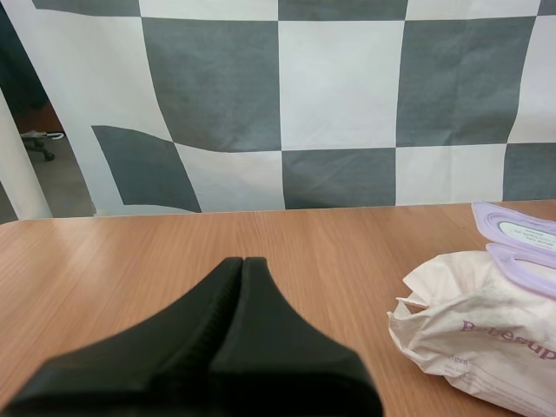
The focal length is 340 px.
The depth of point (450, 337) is 21.0cm.
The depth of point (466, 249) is 37.6cm.
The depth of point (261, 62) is 41.1cm.
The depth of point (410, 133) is 45.0cm.
